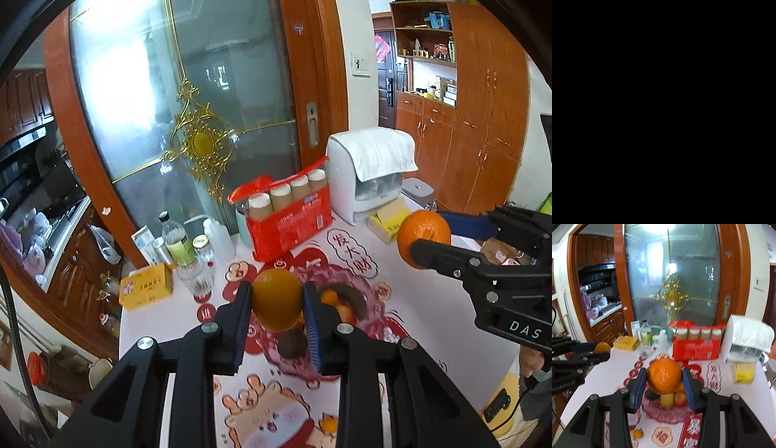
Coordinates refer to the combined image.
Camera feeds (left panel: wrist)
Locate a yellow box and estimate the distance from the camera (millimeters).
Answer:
(146, 288), 528 millimeters

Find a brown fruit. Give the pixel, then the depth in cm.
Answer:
(292, 346), 34.8 cm

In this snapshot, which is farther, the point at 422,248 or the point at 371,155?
the point at 371,155

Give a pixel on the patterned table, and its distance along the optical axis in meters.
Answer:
[348,241], 0.643 meters

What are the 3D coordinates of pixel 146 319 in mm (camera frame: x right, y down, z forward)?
(-381, 275, 499)

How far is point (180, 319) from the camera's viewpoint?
0.498 metres

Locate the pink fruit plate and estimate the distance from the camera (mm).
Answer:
[292, 363], 348 mm

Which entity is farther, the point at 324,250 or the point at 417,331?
the point at 324,250

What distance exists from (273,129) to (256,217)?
0.295 metres

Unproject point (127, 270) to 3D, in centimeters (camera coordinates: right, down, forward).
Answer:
(-124.3, 37.7, 145.0)

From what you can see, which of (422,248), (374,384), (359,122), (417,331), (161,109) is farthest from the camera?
(359,122)

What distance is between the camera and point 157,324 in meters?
0.485

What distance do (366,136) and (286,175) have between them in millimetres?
306

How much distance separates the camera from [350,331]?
2.89 inches

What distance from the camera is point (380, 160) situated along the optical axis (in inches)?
21.34

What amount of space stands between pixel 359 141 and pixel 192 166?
48.4 centimetres

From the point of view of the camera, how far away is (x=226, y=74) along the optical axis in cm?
47.8

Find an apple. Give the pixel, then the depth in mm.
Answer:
[346,313], 400 mm

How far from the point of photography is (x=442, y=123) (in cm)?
135.5

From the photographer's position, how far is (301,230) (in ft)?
2.064

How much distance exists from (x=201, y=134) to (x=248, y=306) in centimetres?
56.9

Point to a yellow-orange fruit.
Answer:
[276,299]

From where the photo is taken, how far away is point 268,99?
0.565 meters
